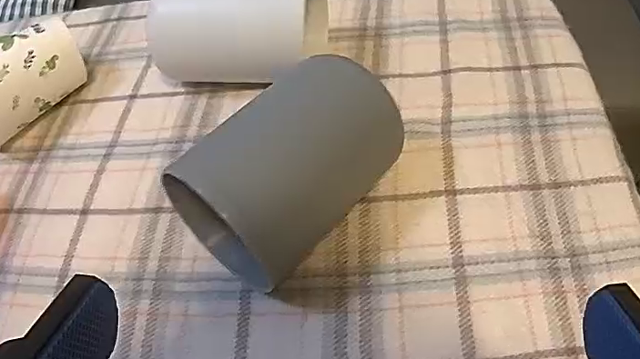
Query: Do you think the grey cylindrical cup located at column 285, row 168 or the leaf-print cup located at column 22, row 74 is closer to the camera? Reply in plain English.
Result: Of the leaf-print cup located at column 22, row 74 and the grey cylindrical cup located at column 285, row 168, the one nearer the lens is the grey cylindrical cup.
Query: Distance between the leaf-print cup located at column 22, row 74 and the grey cylindrical cup located at column 285, row 168 please
Roughly is fine. Reply in plain English.
Result: Taking depth into account, the leaf-print cup located at column 22, row 74 and the grey cylindrical cup located at column 285, row 168 are 8 in apart.
Query: Could a parallel gripper set to 1.9 in close around the grey cylindrical cup located at column 285, row 168?
Result: Nope
